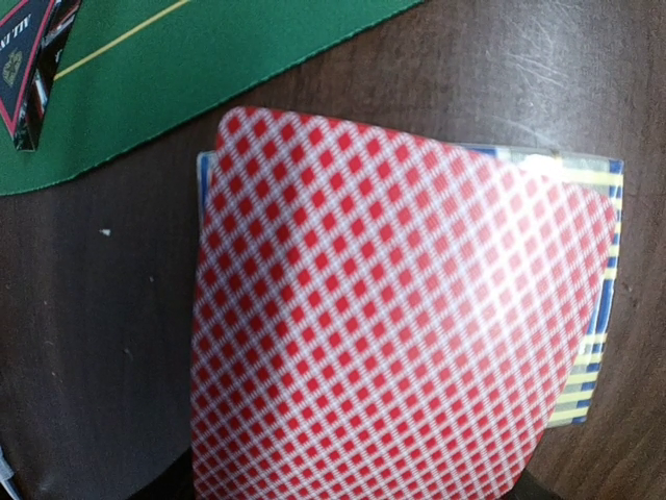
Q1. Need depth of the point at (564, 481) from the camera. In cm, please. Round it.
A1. roughly 10 cm

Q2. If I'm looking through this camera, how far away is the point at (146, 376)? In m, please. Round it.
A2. roughly 0.10 m

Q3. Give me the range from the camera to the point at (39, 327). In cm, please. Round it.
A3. roughly 10 cm

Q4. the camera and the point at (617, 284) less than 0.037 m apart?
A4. no

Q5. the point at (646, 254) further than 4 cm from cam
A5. yes

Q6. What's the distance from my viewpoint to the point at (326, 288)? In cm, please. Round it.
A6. roughly 5 cm

